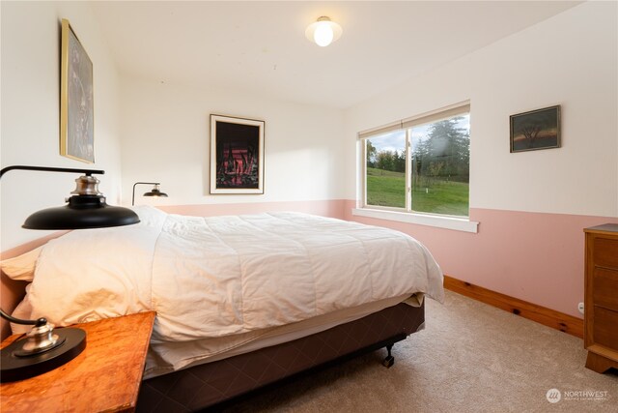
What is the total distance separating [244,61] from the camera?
2.86 metres

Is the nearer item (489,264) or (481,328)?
(481,328)

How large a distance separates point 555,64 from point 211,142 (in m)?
3.60

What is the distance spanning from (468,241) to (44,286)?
10.4 feet

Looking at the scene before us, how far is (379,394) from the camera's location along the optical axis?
1.47m

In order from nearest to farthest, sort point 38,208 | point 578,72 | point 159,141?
point 38,208
point 578,72
point 159,141

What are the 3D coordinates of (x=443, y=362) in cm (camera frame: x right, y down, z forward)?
(87, 100, 173)

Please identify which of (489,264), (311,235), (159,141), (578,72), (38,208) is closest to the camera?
(38,208)

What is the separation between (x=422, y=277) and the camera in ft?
5.41

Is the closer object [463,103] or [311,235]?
[311,235]

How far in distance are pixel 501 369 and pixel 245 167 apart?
3410mm

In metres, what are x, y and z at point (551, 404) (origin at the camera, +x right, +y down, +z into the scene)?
(1.26, 1.03, 1.40)

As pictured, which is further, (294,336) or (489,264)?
(489,264)

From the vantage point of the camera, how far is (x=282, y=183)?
165 inches

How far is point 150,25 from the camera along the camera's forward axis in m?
2.25

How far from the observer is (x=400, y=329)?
5.56 ft

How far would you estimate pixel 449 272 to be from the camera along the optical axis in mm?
3002

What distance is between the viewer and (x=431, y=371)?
5.40 feet

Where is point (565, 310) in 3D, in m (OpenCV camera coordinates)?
(2.02, 0.82, 2.12)

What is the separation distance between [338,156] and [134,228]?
3782mm

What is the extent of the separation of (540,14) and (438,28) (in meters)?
0.74

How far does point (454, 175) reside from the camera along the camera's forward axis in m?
3.06

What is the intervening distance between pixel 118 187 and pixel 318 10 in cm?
270
